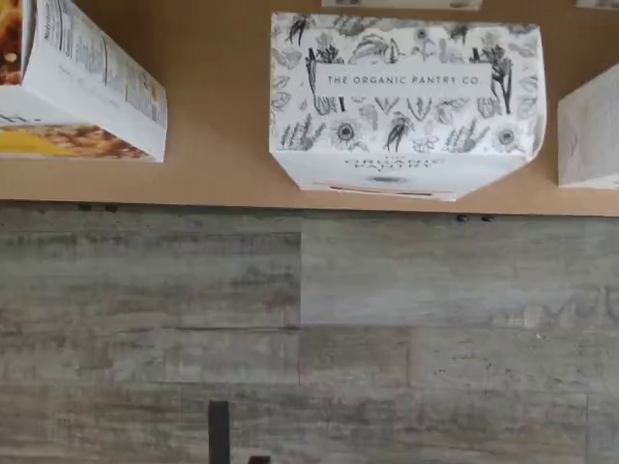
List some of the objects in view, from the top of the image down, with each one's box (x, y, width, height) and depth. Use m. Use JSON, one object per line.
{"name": "white box", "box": [0, 0, 167, 161], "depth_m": 0.290}
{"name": "white box", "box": [270, 13, 276, 187], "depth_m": 0.257}
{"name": "white box", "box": [558, 65, 61, 124], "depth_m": 0.380}

